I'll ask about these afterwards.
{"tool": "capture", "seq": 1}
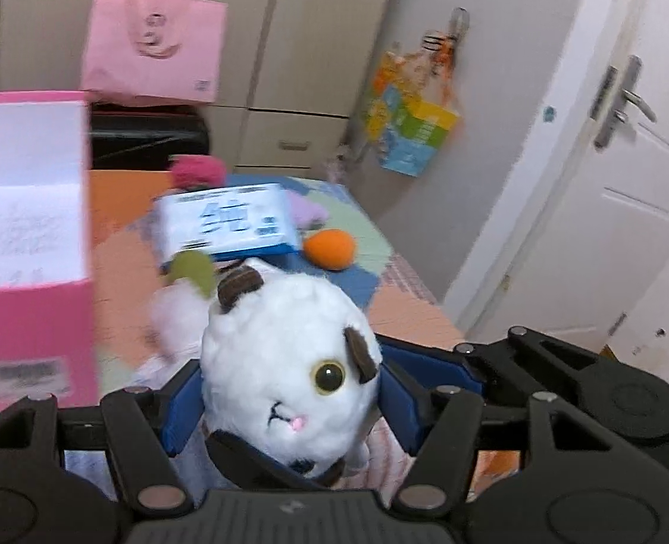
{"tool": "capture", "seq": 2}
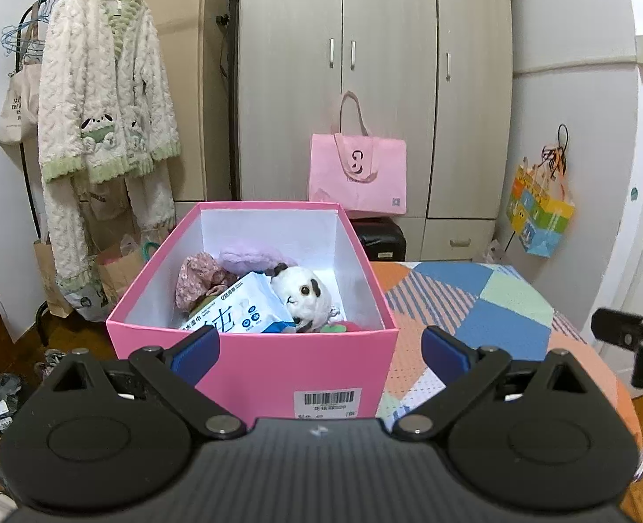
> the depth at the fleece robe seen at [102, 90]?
684 mm.
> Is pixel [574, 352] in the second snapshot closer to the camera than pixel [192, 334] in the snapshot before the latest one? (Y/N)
N.
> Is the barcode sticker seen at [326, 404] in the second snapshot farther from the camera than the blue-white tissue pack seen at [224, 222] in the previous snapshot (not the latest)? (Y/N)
N.
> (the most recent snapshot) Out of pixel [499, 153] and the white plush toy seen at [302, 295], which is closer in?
The white plush toy seen at [302, 295].
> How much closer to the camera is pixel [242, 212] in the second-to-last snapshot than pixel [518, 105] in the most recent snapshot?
649 mm.
